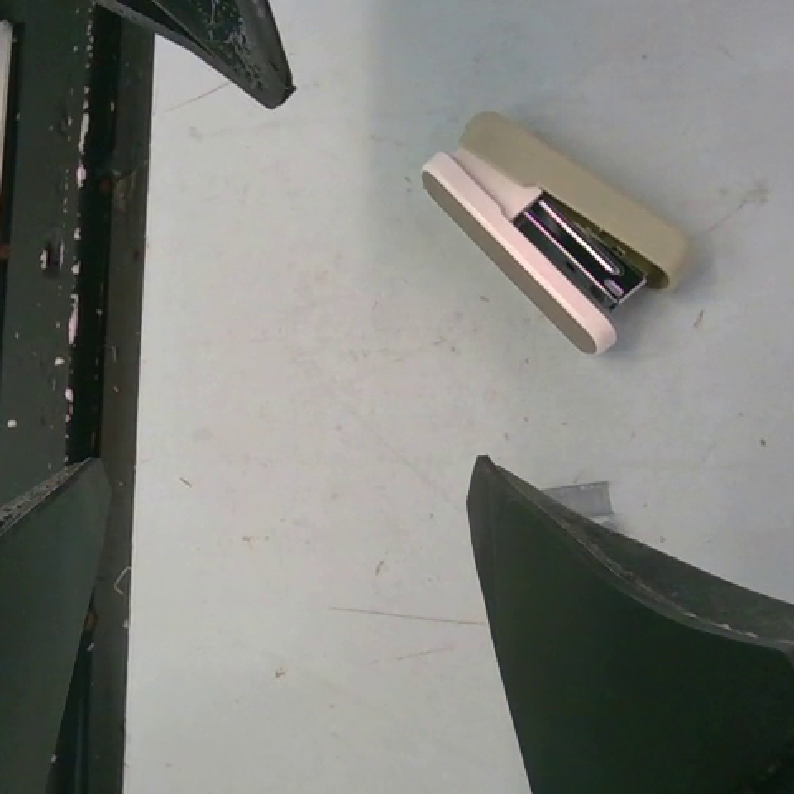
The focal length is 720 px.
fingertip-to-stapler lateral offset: Right by 0.11 metres.
